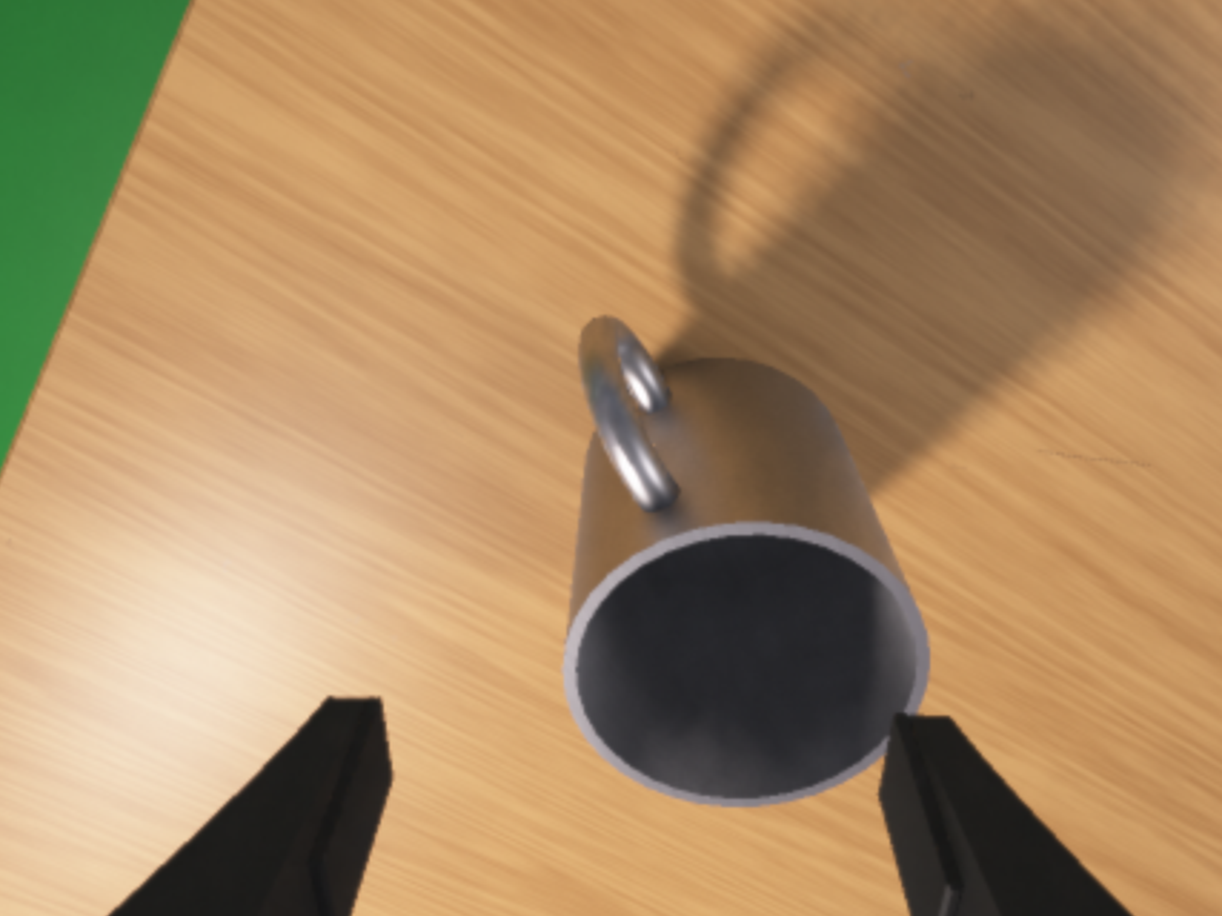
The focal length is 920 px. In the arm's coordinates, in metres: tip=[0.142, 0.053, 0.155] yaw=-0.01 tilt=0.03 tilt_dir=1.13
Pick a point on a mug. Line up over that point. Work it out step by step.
Mug: at (731, 619)
Going straight down, the gripper lands at: (635, 474)
Offset right in the image: about 0.032 m
Offset up in the image: about -0.086 m
Image right, in the arm's axes = (cos(yaw), sin(yaw)) = (cos(-0.01), sin(-0.01)) = (1.000, -0.010)
Image up, in the arm's axes = (-sin(yaw), cos(yaw)) = (0.010, 1.000)
Move = offset right * image right + offset up * image up = 0.032 * (1.000, -0.010) + (-0.086) * (0.010, 1.000) = (0.031, -0.086) m
Target = tip + move = (0.142, 0.053) + (0.031, -0.086) = (0.173, -0.033) m
Length of the move = sqrt(0.031^2 + (-0.086)^2) = 0.091 m
Already lined up (within 0.02 m)? 0.091 >= 0.02, so no
